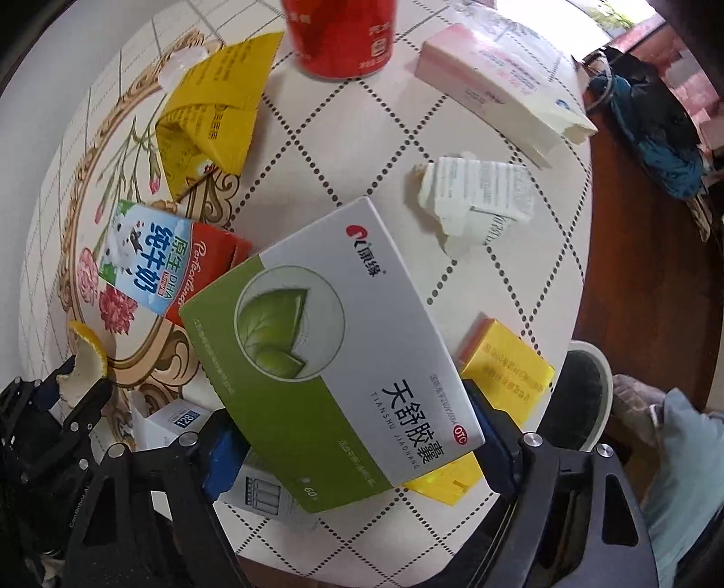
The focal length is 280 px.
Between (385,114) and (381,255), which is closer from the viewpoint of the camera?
(381,255)

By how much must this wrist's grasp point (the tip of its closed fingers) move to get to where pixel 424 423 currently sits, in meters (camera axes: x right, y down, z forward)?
(0.019, 0.001, -0.047)

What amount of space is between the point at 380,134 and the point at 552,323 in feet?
0.728

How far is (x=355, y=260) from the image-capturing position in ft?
0.263

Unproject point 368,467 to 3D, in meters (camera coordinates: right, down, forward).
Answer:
(0.003, 0.054, 0.083)

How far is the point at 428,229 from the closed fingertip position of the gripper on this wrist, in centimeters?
13.6

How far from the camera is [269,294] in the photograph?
8.1cm

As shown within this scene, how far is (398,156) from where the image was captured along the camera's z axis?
20.5 centimetres

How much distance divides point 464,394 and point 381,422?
28mm

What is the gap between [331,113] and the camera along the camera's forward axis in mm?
203

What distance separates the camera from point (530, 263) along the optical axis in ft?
0.670

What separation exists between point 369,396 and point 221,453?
0.053 meters

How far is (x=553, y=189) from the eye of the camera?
0.200 m

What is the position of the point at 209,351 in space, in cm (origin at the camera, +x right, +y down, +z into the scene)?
(-5.0, 1.4, 8.2)

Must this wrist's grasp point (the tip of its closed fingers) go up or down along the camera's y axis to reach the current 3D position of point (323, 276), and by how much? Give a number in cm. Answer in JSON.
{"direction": "up", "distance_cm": 4.5}

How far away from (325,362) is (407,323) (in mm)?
27

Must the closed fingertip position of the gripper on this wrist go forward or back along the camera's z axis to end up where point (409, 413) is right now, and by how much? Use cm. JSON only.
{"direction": "back", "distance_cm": 4.7}

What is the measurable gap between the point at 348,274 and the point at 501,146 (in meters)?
0.226

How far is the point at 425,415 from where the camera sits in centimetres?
8.2

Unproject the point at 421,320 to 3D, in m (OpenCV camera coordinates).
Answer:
(0.018, 0.004, 0.082)

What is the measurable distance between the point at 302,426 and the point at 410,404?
35mm

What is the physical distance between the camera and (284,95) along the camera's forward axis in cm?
20.3

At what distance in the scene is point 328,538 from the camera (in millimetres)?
216

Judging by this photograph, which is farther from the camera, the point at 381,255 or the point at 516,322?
the point at 516,322

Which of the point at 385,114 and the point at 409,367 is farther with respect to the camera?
the point at 385,114
